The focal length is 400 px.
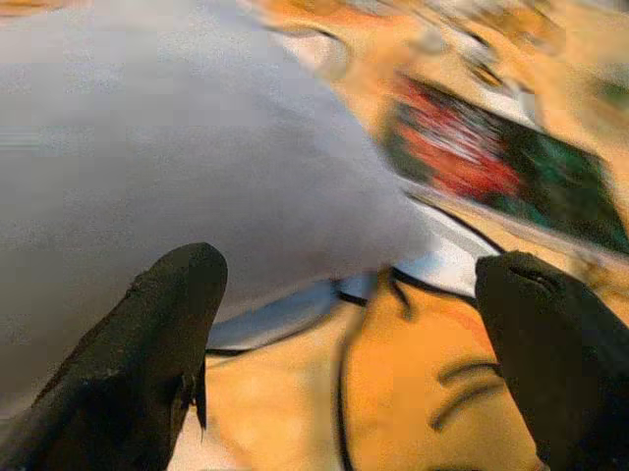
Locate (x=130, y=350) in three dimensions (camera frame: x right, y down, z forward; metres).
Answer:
(-0.028, 0.017, 0.060)

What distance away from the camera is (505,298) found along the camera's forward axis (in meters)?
0.087

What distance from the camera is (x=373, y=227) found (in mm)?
200

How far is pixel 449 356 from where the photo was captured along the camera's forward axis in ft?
0.716

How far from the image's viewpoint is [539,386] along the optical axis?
75 mm

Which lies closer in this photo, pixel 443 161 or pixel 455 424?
pixel 455 424

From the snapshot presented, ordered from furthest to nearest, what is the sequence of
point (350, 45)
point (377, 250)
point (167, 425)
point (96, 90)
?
point (350, 45), point (377, 250), point (96, 90), point (167, 425)

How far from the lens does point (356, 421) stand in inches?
8.19

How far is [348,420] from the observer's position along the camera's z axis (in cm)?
20.8

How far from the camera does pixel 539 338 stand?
7.5cm

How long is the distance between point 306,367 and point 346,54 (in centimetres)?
28.1

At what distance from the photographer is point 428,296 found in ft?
0.777

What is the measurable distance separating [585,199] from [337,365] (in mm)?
233

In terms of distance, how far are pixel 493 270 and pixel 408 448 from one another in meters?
0.151

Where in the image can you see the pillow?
(177, 147)

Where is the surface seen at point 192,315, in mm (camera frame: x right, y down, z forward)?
(-25, 15, 79)

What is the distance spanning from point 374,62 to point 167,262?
12.95 inches

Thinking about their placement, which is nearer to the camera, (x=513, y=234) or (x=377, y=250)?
(x=377, y=250)
